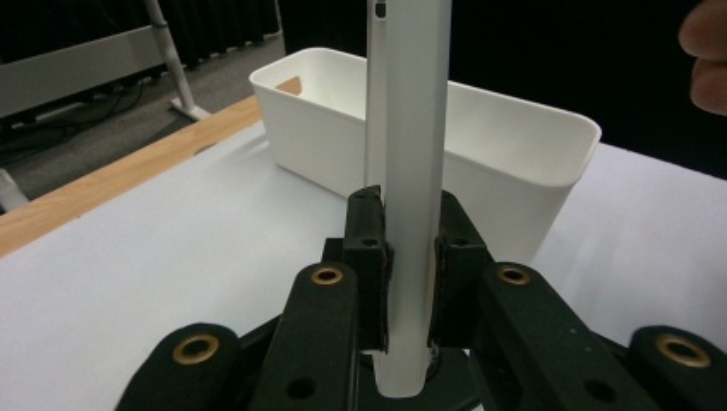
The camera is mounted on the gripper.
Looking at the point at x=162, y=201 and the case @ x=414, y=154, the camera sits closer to the case @ x=414, y=154.
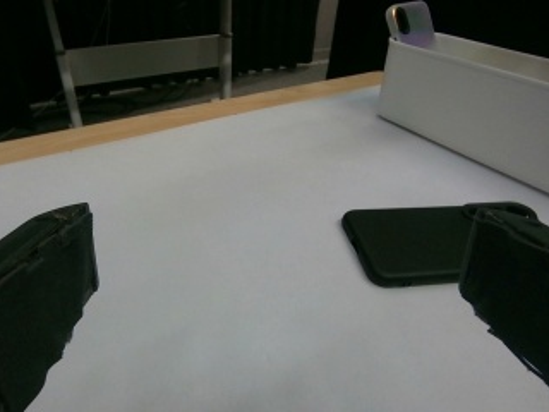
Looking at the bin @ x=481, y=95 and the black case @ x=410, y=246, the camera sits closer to the black case.
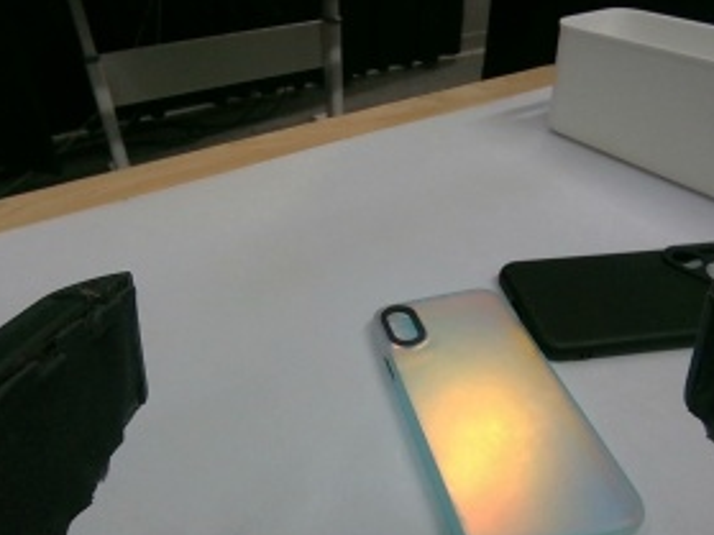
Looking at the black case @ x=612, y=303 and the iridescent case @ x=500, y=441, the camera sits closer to the iridescent case.
